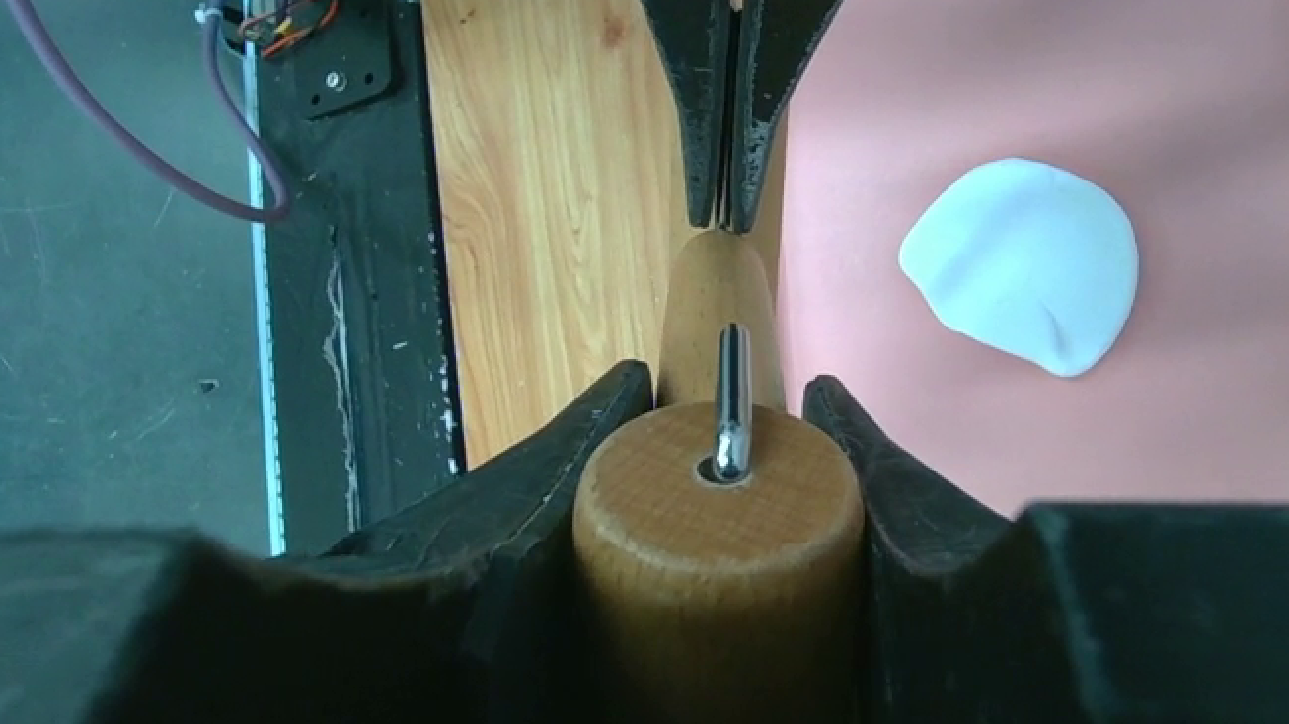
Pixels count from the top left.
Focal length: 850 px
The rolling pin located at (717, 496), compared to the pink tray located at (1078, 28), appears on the left side in the image.
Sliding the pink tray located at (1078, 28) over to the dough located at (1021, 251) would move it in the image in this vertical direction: down.
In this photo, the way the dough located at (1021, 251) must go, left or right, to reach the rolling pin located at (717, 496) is left.
